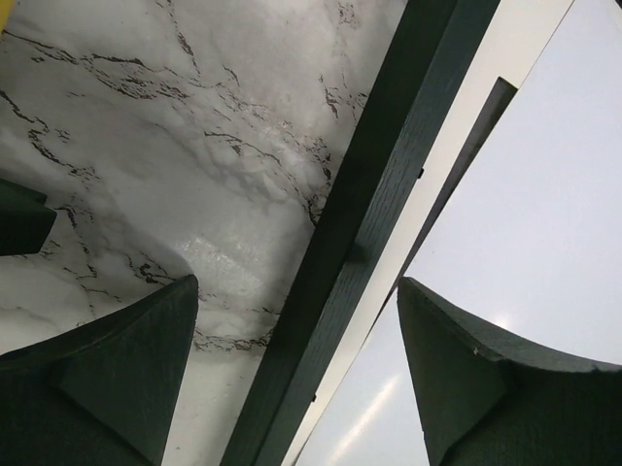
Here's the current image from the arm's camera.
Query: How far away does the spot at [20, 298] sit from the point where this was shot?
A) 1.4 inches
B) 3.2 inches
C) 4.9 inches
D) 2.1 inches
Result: C
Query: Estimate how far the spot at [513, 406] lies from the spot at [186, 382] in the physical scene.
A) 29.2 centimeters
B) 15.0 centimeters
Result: B
